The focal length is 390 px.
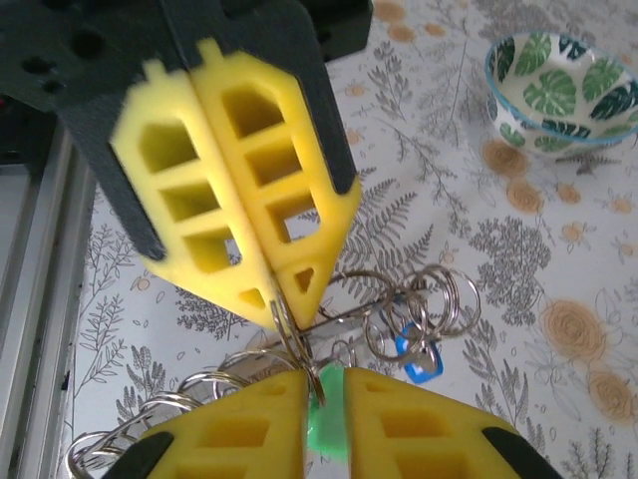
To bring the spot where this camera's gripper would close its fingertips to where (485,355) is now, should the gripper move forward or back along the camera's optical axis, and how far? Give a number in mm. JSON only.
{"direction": "forward", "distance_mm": 146}

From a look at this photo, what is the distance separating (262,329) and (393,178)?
153 mm

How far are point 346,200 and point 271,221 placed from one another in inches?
0.67

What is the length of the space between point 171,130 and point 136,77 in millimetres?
11

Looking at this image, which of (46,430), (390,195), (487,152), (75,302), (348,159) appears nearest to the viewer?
(348,159)

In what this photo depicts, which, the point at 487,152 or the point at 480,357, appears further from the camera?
the point at 487,152

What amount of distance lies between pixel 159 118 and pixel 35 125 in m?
0.286

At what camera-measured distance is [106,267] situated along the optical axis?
0.248 m

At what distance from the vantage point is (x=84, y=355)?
0.722 ft

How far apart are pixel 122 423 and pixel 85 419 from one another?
20mm

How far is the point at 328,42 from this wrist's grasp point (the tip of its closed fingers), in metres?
0.098

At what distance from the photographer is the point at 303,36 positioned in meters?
0.075

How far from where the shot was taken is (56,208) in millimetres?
270

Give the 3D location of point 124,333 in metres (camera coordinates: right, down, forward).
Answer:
(-0.117, 0.056, 0.228)

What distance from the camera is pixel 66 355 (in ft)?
0.727

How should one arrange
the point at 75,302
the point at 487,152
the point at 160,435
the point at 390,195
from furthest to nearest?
1. the point at 487,152
2. the point at 390,195
3. the point at 75,302
4. the point at 160,435

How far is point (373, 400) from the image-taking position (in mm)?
72

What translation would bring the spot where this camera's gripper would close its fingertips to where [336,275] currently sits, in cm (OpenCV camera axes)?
(0.8, -1.2, 15.5)

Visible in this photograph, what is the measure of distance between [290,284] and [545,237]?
264mm

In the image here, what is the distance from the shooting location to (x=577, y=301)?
0.863 ft

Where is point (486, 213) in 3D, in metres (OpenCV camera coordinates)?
(0.125, -0.020, 0.294)

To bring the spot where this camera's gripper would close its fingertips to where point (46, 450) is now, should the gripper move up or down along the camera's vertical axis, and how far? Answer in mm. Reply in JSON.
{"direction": "down", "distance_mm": 74}

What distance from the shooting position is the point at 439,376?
23.1 centimetres

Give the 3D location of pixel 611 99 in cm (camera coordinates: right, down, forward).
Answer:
(23.3, -11.2, 31.0)

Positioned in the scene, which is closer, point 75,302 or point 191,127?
point 191,127

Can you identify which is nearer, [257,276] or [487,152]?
[257,276]

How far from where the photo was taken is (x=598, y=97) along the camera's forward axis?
31.9 centimetres
